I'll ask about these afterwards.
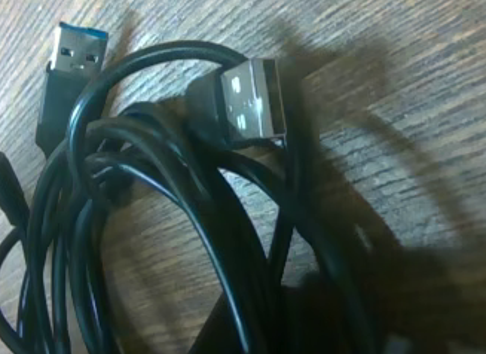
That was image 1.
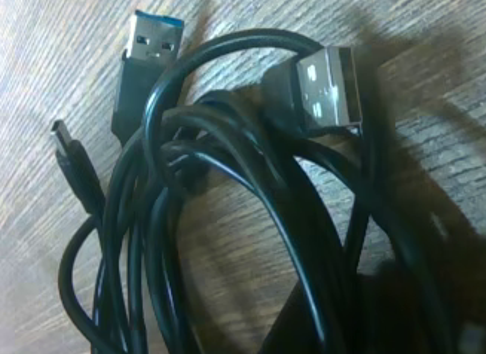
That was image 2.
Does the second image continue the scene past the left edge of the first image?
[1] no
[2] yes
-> [2] yes
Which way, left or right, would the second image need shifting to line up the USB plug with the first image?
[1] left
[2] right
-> [1] left
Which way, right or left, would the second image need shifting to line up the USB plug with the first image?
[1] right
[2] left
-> [2] left
